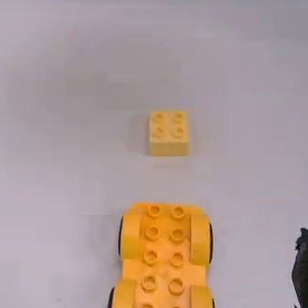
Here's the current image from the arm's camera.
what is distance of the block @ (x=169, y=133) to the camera 297 millimetres.
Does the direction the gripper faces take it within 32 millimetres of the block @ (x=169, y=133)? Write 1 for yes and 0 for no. 0
